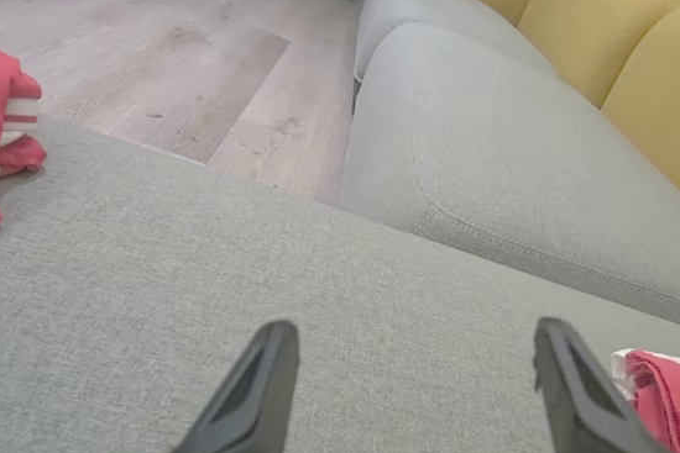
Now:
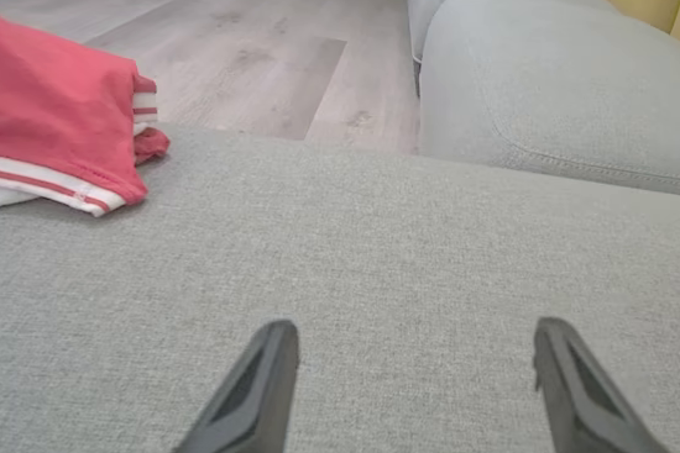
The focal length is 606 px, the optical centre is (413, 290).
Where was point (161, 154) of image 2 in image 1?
[33, 168]
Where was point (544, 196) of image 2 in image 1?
[448, 283]
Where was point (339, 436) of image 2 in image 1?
out of view
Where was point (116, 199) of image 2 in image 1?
out of view
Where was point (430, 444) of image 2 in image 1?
out of view
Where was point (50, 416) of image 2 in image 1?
out of view
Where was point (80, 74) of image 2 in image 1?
out of view
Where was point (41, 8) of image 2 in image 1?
out of view
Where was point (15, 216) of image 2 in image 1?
out of view
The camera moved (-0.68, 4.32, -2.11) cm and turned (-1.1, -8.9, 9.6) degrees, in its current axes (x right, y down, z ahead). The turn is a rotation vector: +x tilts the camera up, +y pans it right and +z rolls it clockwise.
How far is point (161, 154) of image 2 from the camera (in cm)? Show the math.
In image 1: (33, 168)
Lens distortion: small
Without the rotation = (33, 168) rotated by (1.1, 8.9, -9.6) degrees = (138, 219)
Shift in y = 219 − 154 = 65 px
Pixels from centre = 219 − 290 = -71 px
Depth = (focal length × move down − pixels from centre × move ahead) / shift = (606 × 4.32 − (-71) × (-2.11)) / 65 = (2617.92 − 149.81) / 65 = 2468.11 / 65 = 38.0 cm
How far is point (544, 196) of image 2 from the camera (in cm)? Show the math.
In image 1: (448, 283)
Lens distortion: small
Without the rotation = (448, 283) rotated by (1.1, 8.9, -9.6) degrees = (541, 257)
Shift in y = 257 − 196 = 61 px
Pixels from centre = 257 − 290 = -33 px
Depth = (focal length × move down − pixels from centre × move ahead) / shift = (606 × 4.32 − (-33) × (-2.11)) / 61 = (2617.92 − 69.63) / 61 = 2548.29 / 61 = 41.8 cm
